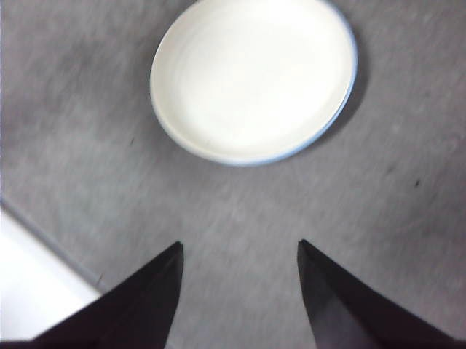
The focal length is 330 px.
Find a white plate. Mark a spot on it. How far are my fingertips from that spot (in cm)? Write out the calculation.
Where the fingertips would meet: pixel (241, 252), depth ≈ 12.3 cm
White plate: pixel (253, 75), depth ≈ 35.4 cm
Ahead = object depth - fingertip depth = 35.4 - 12.3 = 23.1 cm
Right of the fingertips ≈ 1.4 cm
Down from the fingertips ≈ -13.5 cm
Distance = sqrt(ahead^2 + right^2 + down^2) = sqrt(23.1^2 + 1.4^2 + (-13.5)^2) = 26.8 cm
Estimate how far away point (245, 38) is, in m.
0.367
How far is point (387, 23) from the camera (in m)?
0.332
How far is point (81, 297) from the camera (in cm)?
35.5
